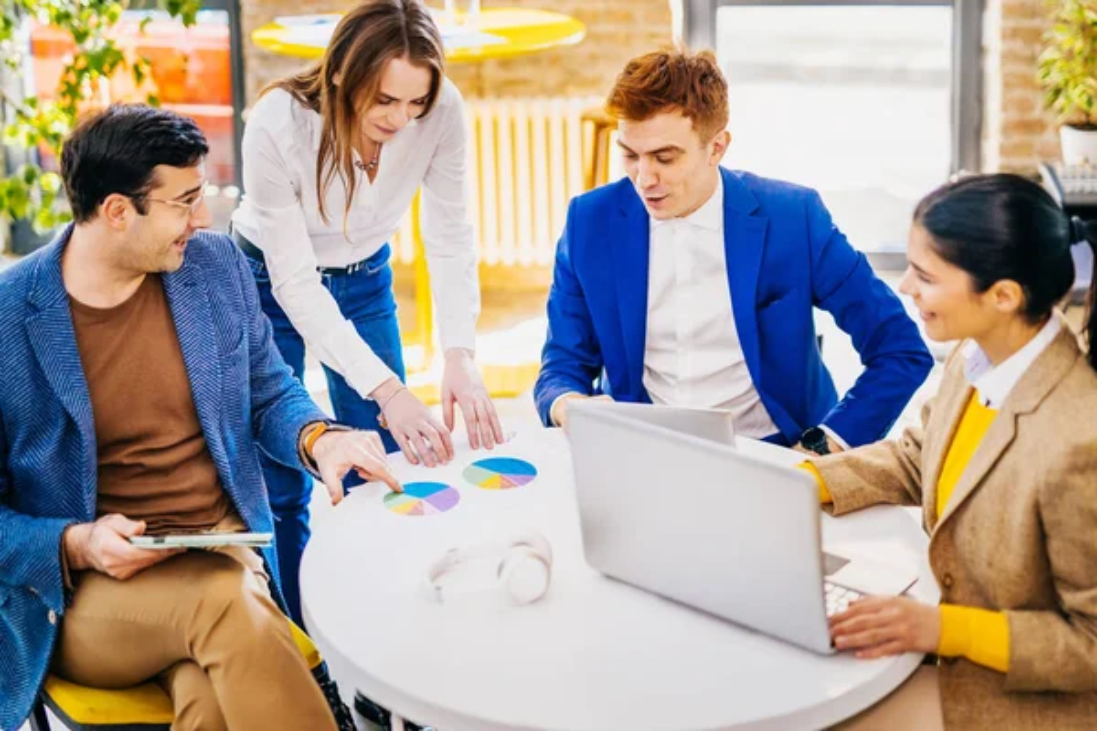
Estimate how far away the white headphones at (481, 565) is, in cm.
175.2
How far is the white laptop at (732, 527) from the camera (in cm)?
160.2
